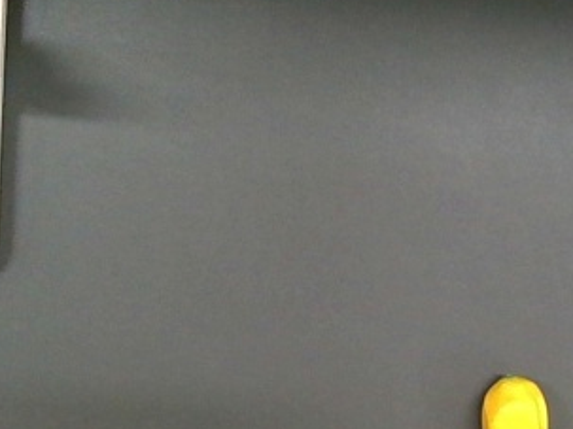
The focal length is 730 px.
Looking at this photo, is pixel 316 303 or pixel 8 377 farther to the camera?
pixel 8 377

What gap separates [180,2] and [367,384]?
0.33 meters

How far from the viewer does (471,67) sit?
56.3 centimetres

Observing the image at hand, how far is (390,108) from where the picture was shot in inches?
22.53

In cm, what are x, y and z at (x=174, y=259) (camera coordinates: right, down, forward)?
(-8.6, 3.7, 59.7)

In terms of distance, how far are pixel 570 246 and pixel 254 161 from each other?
0.842 feet

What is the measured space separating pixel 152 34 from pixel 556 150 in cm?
32.4

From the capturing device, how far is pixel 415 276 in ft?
1.86

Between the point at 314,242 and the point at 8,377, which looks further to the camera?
the point at 8,377

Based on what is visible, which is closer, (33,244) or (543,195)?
(543,195)

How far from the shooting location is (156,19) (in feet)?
1.97

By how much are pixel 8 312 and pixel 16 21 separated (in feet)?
0.74

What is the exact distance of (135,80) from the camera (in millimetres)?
603

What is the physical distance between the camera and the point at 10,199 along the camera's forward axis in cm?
61.8

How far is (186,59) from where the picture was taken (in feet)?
1.96

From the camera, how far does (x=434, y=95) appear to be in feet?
1.86

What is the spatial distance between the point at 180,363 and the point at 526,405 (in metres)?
0.28

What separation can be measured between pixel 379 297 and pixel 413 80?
171 millimetres

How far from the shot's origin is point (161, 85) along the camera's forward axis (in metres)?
0.60

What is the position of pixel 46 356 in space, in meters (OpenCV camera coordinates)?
(-0.191, 0.116, 0.613)

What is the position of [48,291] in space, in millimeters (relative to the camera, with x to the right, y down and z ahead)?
(-187, 64, 613)
